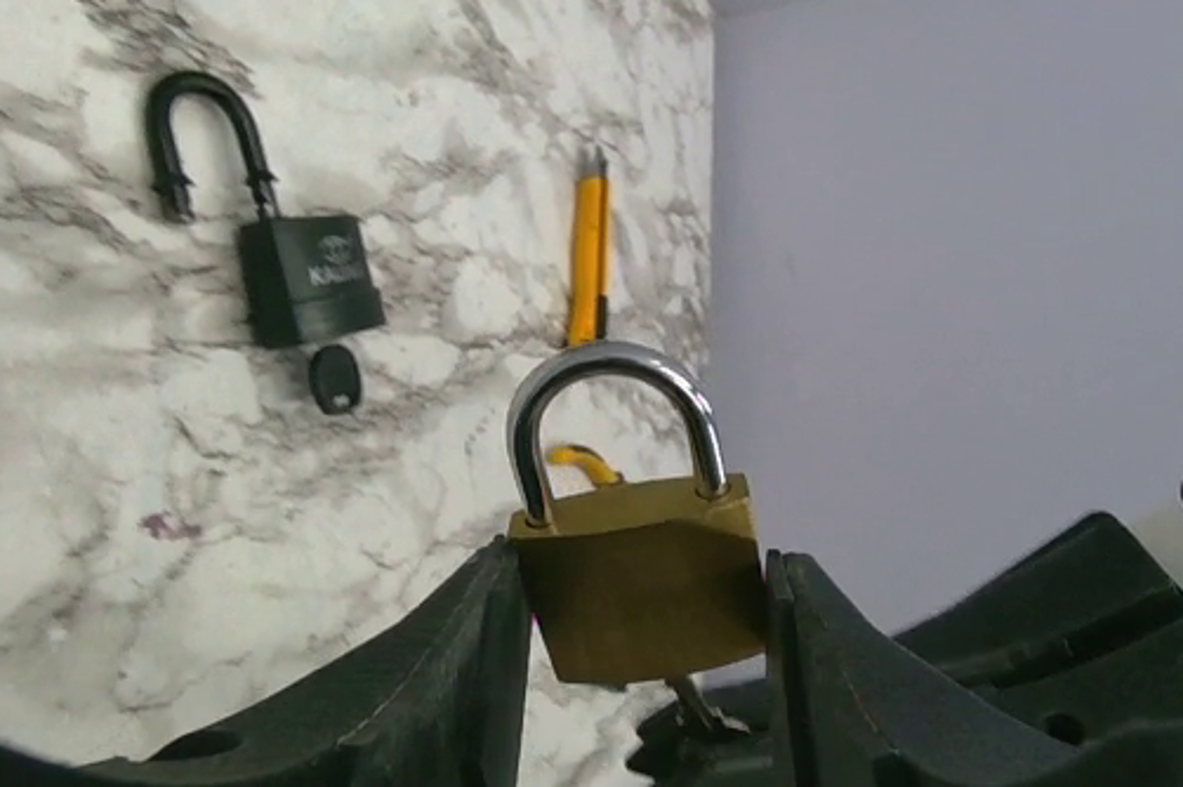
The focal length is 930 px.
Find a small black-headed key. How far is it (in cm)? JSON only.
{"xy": [335, 378], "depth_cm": 37.2}
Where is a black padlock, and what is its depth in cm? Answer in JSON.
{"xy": [309, 274], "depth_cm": 34.9}
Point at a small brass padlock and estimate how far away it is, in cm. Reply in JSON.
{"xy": [639, 571], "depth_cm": 14.0}
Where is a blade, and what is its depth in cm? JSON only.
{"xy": [696, 703], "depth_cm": 16.7}
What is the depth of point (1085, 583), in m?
0.205
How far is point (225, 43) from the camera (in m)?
0.342
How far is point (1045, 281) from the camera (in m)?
0.811
